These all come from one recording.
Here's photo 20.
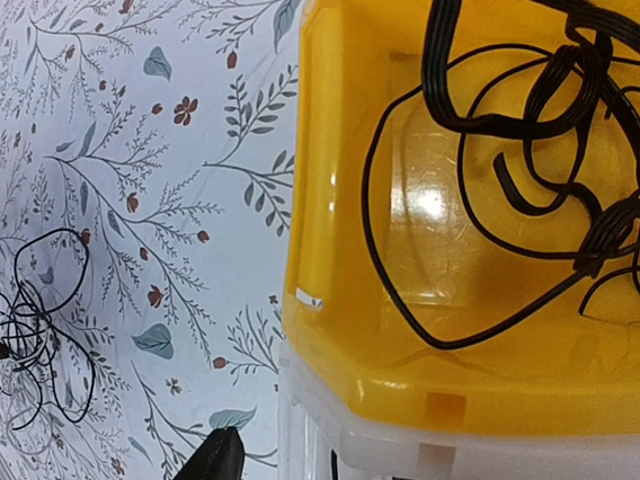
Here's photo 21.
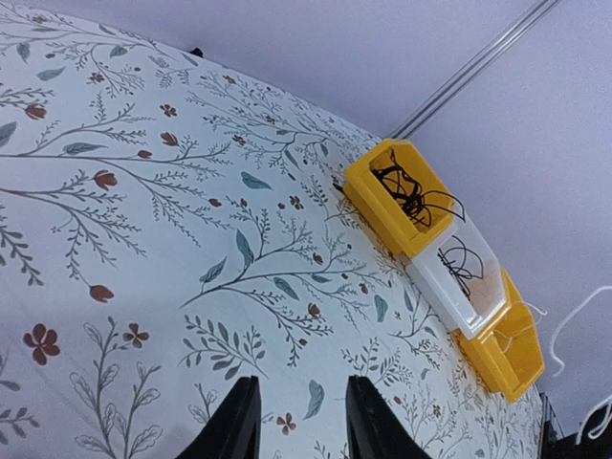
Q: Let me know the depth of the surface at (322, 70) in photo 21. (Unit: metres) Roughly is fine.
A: Around 0.52 m
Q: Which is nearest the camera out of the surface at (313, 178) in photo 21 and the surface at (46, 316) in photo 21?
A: The surface at (46, 316) in photo 21
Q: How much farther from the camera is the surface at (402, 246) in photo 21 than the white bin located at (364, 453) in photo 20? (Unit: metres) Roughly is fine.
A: 0.27 m
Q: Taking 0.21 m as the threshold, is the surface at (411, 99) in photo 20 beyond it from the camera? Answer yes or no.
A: No
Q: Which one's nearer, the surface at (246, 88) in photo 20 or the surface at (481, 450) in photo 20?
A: The surface at (481, 450) in photo 20
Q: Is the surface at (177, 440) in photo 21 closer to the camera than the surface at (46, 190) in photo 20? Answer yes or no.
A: Yes
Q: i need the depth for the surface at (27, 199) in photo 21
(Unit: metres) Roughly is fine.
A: Around 0.13 m
